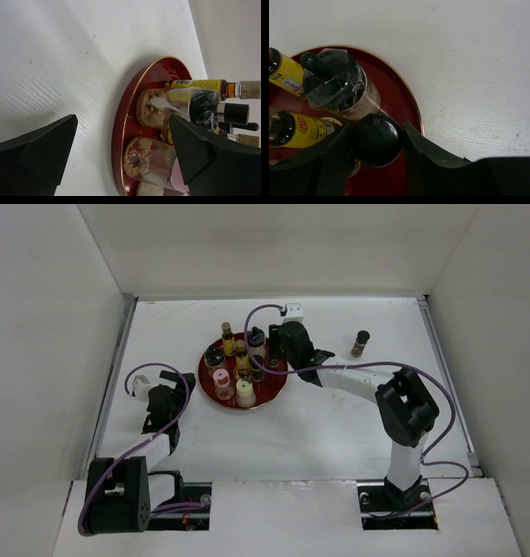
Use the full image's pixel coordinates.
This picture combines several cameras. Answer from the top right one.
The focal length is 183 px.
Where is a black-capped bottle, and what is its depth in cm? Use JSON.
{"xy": [376, 139], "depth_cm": 13.9}
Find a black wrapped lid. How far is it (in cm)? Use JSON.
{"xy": [334, 81], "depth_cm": 17.7}
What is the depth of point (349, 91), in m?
0.18
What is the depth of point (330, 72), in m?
0.17
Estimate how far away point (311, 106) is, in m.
0.18
